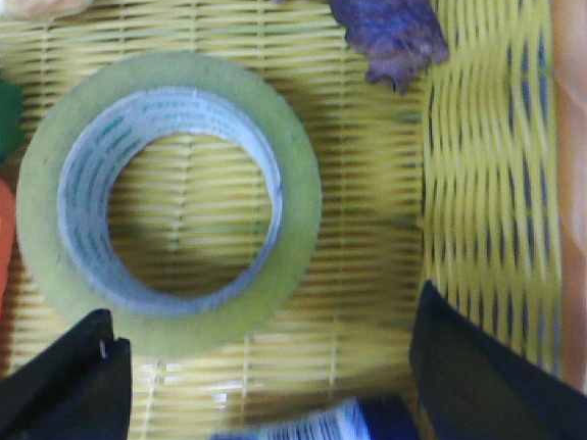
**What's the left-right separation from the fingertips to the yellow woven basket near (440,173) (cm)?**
Right by 7.6 cm.

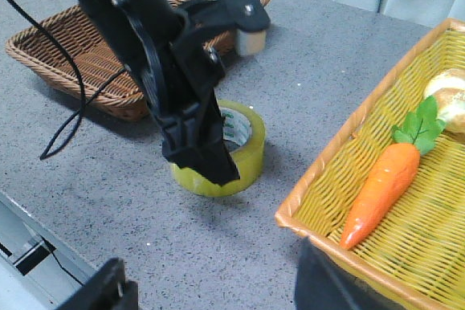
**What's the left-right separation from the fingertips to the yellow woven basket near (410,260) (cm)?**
Right by 18.2 cm.

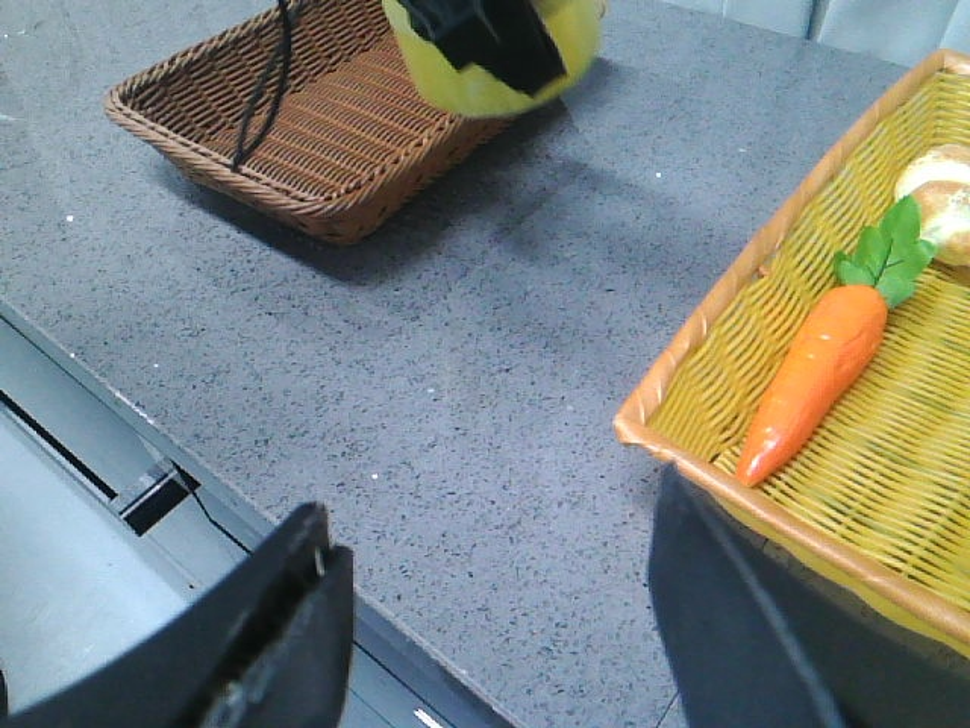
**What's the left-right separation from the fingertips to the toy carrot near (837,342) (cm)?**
Right by 17.9 cm.

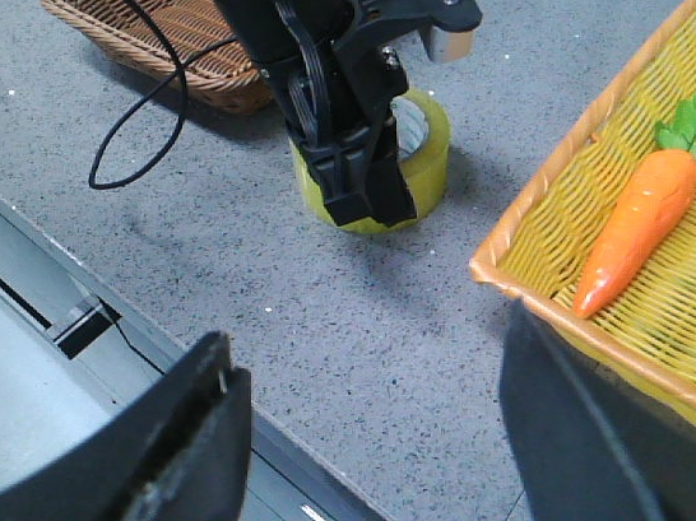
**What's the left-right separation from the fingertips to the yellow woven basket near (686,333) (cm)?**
Right by 18.3 cm.

